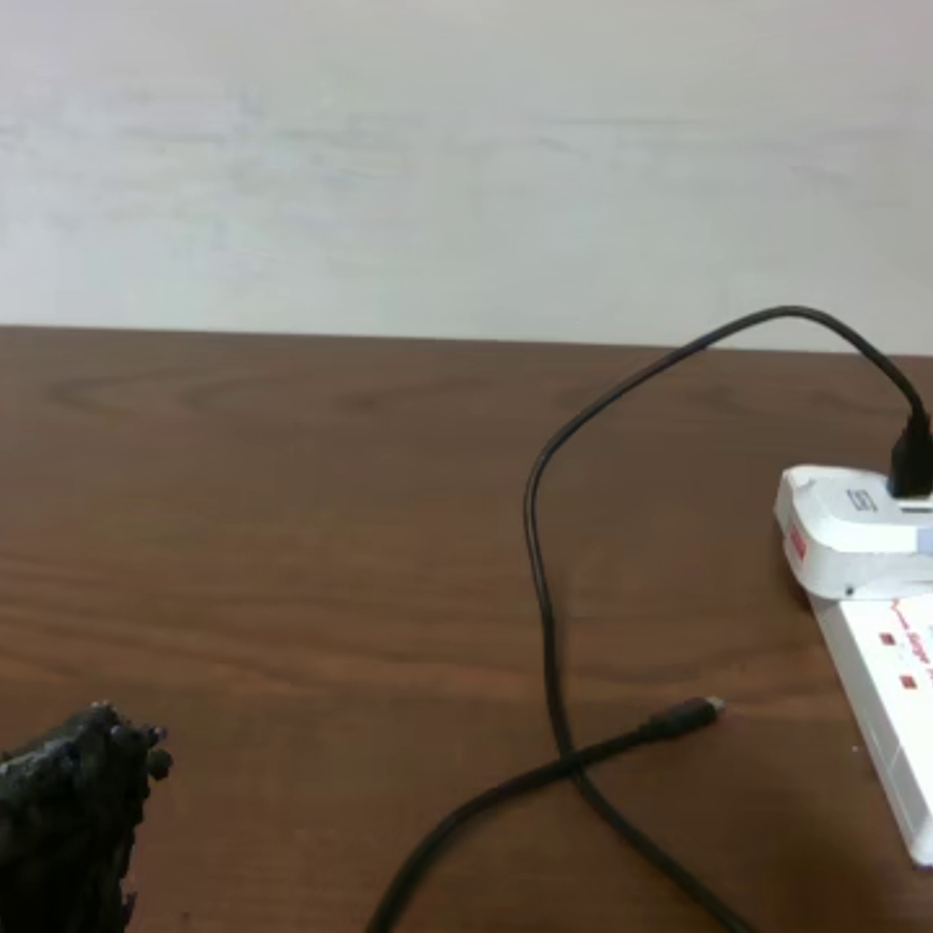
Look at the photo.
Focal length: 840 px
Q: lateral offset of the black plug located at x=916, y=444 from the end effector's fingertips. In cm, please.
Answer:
Right: 15.2 centimetres
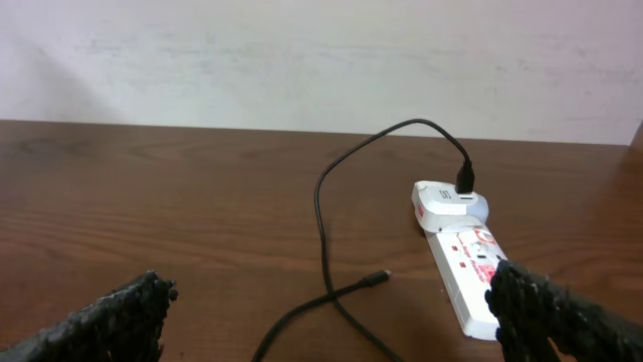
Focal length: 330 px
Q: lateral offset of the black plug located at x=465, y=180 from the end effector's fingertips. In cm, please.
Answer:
Right: 15.1 centimetres
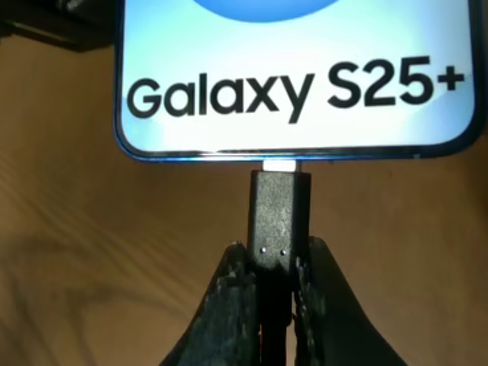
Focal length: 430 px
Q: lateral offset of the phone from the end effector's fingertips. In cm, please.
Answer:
Right: 0.6 centimetres
